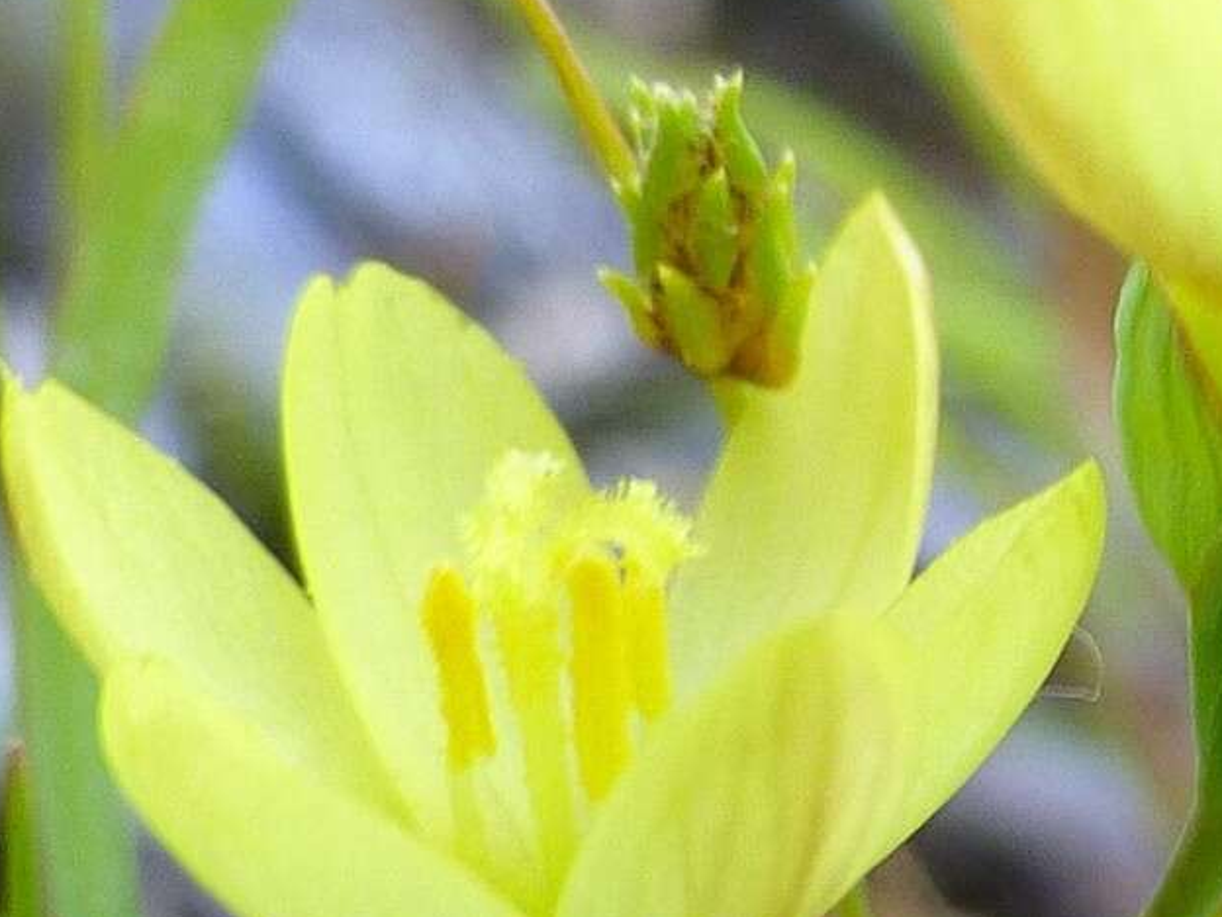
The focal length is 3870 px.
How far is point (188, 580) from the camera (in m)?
0.087
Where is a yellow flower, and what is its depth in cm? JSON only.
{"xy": [551, 667], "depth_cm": 8.8}
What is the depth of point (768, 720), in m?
0.075
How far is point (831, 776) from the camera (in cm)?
7.6
